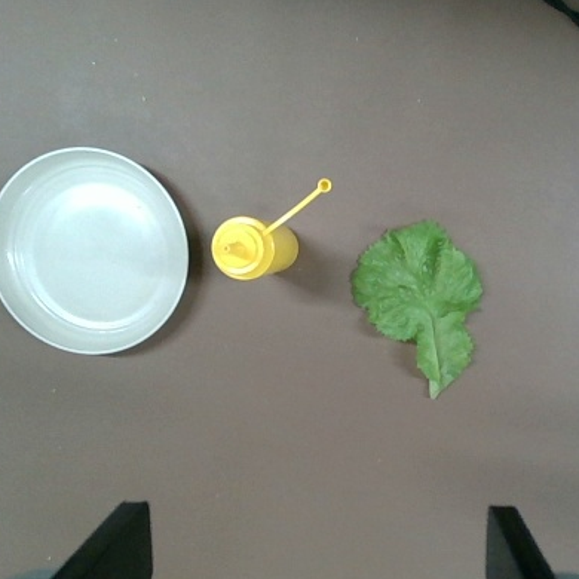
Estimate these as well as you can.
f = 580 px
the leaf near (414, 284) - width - 14.2 cm.
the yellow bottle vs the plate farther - The plate.
